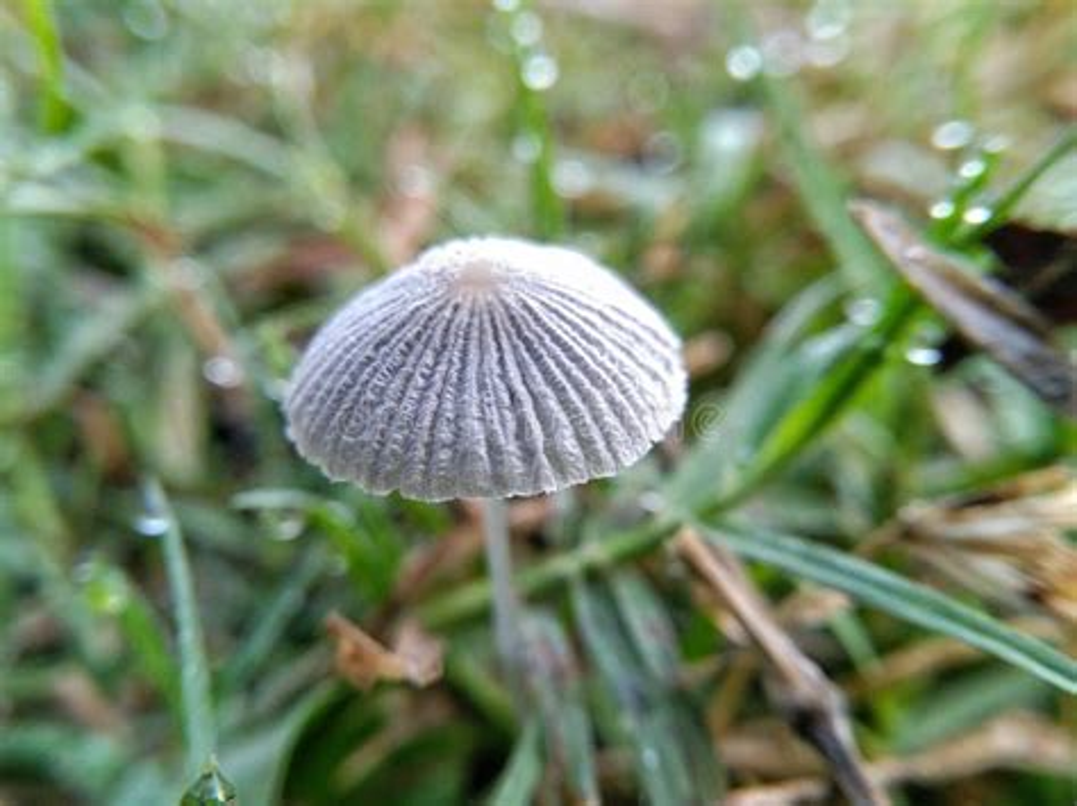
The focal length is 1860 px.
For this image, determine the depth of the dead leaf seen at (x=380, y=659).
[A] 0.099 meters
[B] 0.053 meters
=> A
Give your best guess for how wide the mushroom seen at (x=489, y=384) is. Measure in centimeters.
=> 2.0 centimeters
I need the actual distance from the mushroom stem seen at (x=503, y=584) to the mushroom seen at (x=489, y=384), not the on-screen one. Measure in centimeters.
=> 1.8 centimeters
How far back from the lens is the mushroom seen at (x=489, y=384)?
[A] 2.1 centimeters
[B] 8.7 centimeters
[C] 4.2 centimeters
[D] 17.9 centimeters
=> B
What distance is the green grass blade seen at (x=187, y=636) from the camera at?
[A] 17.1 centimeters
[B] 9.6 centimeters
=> B
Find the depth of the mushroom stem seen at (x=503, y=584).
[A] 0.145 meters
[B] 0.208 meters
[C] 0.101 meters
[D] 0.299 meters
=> C
